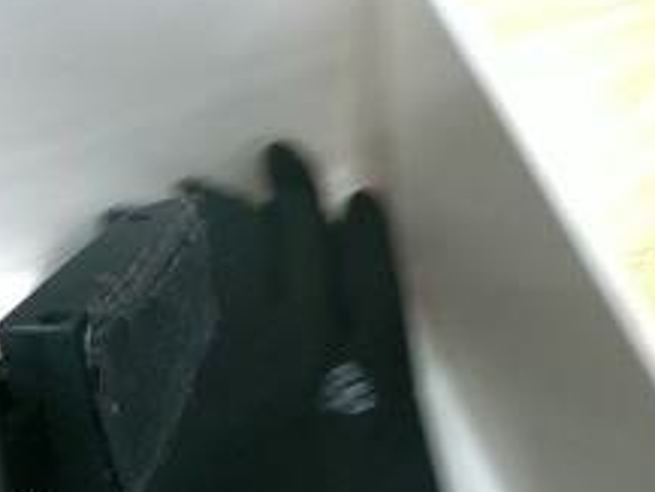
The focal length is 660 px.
How far into the scene is the glove at (x=300, y=487), counting from the camera, in centimeters? Format: JSON -> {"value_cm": 22.6}
From this vantage point, how far off is the point at (x=418, y=381), in centimeters? Format: JSON -> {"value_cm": 24.7}
What's the depth to the point at (x=421, y=291), in centimeters? Format: JSON -> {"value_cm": 25.5}
How far away from the viewer does the point at (x=339, y=336) sit, in centimeters? Format: JSON -> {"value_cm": 24.8}
Report the depth value at the point at (x=505, y=10). Use centimeters. Format: JSON -> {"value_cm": 33.9}
In terms of distance to the camera, which is greater: the point at (x=584, y=179) or the point at (x=384, y=412)? Format: JSON -> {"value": "point at (x=584, y=179)"}
What's the distance between the glove at (x=300, y=487) and the point at (x=505, y=10), in centimeters? Format: JSON -> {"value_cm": 25.8}
From where this photo was taken, how far away is the point at (x=575, y=79), in centimeters? Format: JSON -> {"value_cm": 32.2}
